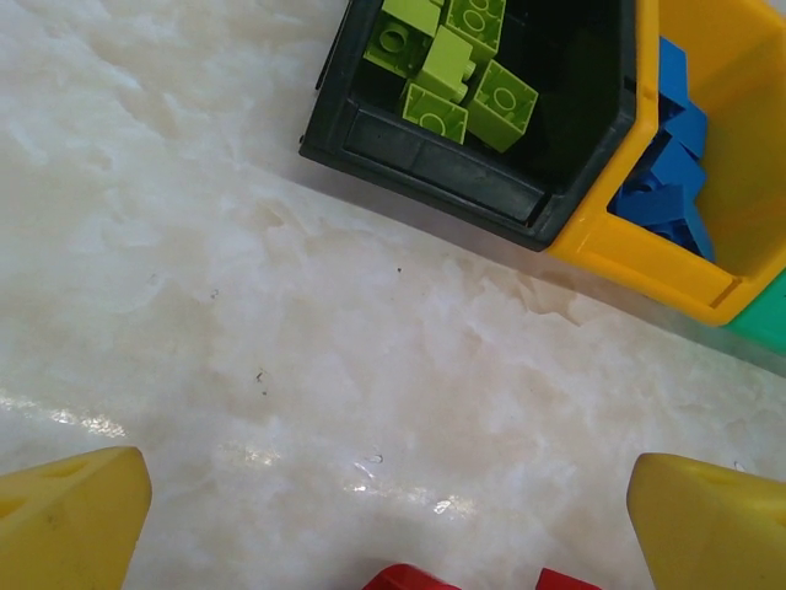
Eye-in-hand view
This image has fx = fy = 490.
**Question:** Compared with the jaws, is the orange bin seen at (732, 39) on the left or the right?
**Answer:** right

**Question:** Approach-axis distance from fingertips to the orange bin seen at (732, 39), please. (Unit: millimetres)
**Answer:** 256 mm

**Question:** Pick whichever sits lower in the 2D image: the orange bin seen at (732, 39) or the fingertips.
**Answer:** the fingertips

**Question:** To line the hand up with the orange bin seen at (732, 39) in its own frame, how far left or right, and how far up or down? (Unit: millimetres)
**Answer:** right: 204 mm, up: 86 mm

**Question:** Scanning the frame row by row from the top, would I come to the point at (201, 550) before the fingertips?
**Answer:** no

